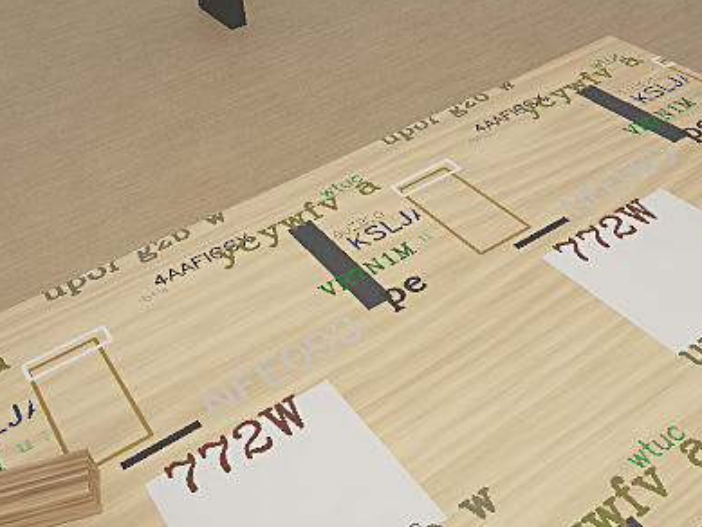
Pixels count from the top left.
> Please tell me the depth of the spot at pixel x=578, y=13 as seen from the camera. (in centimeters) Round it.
roughly 230 centimeters
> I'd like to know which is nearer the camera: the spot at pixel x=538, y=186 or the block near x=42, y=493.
the block near x=42, y=493
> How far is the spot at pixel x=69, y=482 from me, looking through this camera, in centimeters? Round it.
roughly 45 centimeters
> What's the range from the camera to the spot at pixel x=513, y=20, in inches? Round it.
roughly 90 inches
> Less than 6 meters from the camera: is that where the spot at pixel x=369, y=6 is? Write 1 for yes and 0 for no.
1
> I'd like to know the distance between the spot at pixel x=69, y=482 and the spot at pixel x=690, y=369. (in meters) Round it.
roughly 0.43 meters
